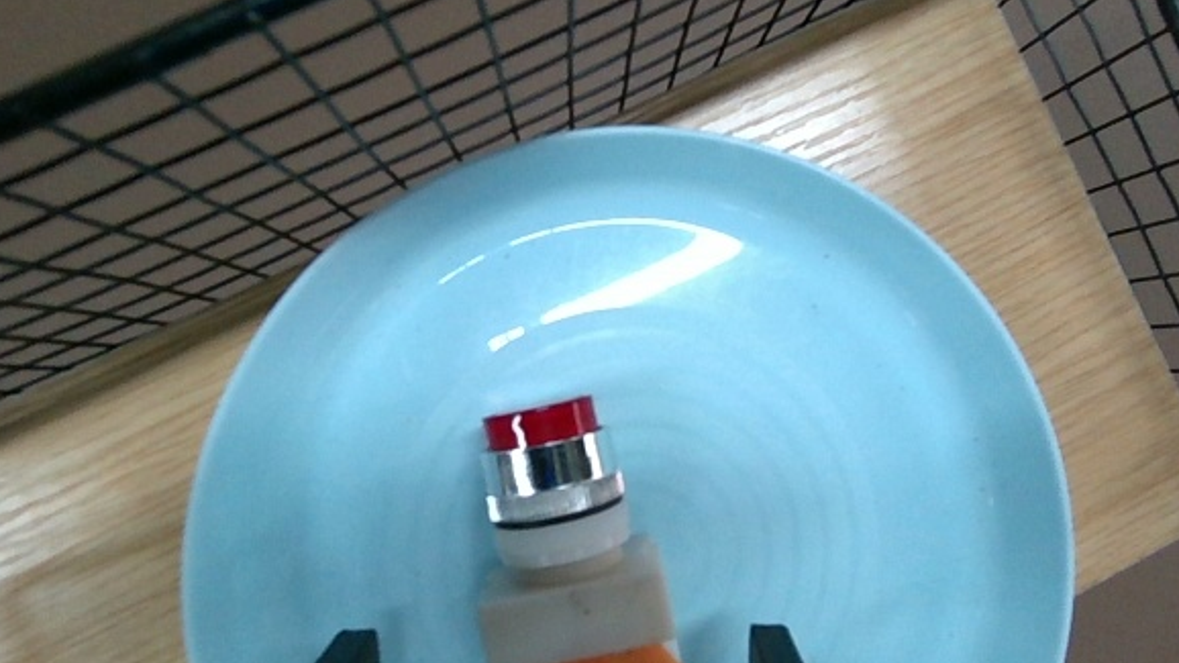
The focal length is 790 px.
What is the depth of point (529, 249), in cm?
17.6
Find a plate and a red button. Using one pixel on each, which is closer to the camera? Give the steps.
Plate: at (821, 406), depth: about 18.8 cm
Red button: at (561, 421), depth: about 16.3 cm
Comparison: 16.3 < 18.8
Answer: red button
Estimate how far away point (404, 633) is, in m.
0.176
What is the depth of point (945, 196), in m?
0.196
